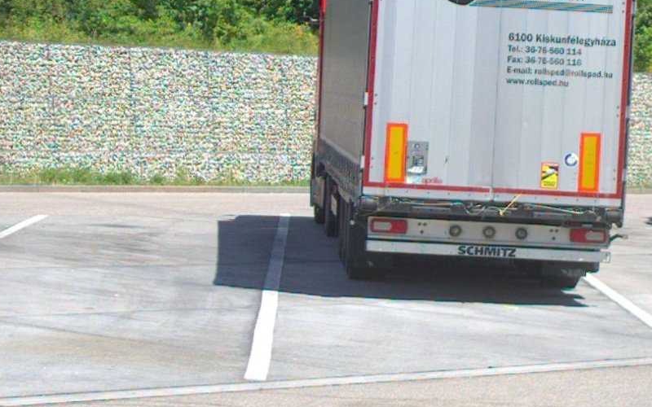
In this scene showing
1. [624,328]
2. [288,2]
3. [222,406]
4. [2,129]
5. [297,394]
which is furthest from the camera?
[288,2]

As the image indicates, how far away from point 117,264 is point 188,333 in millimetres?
7452

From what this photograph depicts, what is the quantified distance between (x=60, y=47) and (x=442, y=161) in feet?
84.5

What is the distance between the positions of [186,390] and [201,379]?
58 centimetres

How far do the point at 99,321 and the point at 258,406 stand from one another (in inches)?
232

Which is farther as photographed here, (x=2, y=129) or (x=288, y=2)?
(x=288, y=2)

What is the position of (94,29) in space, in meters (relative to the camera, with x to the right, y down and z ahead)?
(-4.39, -3.27, 52.84)

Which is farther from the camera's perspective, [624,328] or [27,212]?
[27,212]

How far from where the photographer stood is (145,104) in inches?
2083

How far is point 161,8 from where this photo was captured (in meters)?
56.3

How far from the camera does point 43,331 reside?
72.0ft

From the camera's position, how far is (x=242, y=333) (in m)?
22.4

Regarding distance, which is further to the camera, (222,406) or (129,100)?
(129,100)

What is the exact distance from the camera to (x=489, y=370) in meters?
20.6

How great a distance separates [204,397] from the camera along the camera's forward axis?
1768 cm

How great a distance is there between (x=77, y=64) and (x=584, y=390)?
112 ft

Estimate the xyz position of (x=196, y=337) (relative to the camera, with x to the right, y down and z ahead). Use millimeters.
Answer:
(-1016, 1048, 21921)

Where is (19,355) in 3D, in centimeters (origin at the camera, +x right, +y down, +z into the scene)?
(-219, 108, 1990)

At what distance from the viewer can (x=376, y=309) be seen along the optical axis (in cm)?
2544

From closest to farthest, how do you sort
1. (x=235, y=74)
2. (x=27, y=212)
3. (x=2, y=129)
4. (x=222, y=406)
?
(x=222, y=406) < (x=27, y=212) < (x=2, y=129) < (x=235, y=74)

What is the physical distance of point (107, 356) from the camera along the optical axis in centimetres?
2017

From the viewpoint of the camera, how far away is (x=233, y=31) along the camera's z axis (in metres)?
58.0

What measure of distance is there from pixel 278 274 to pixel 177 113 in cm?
2444
